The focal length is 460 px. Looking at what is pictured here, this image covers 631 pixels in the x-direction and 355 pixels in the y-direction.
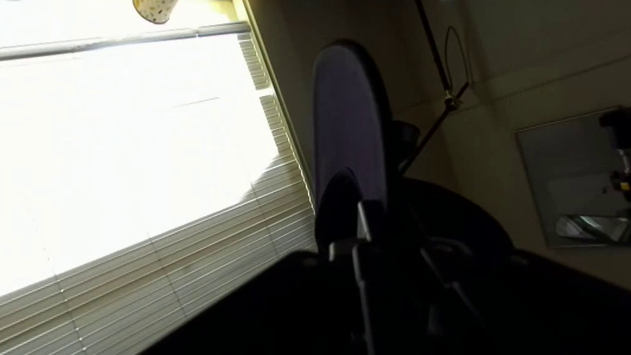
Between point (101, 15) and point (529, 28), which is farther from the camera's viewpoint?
point (529, 28)

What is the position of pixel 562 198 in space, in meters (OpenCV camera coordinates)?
(0.799, 0.069, 1.503)

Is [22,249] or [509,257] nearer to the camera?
[509,257]

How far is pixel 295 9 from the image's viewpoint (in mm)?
1330

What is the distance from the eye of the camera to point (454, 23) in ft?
5.114

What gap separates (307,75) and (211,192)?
18.18 inches

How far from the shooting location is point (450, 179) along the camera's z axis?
5.528ft

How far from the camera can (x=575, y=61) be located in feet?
4.472

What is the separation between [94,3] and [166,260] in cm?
58.4

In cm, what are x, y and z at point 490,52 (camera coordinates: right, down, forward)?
(57.0, -41.0, 151.1)

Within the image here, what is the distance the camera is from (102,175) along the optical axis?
937 millimetres

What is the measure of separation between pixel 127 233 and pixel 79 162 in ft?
0.569

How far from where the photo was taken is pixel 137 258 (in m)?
0.955

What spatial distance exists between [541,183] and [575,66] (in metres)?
0.384

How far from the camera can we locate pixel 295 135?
125.3 cm

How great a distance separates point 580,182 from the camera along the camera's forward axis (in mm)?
1455

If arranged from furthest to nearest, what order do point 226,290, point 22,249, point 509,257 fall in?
1. point 226,290
2. point 22,249
3. point 509,257

